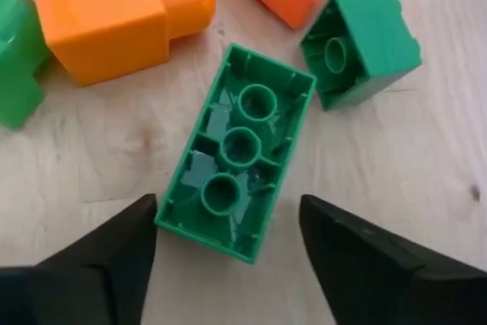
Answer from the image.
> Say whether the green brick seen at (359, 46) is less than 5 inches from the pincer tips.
yes
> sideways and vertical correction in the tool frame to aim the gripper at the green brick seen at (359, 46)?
1.5 inches right / 2.1 inches up
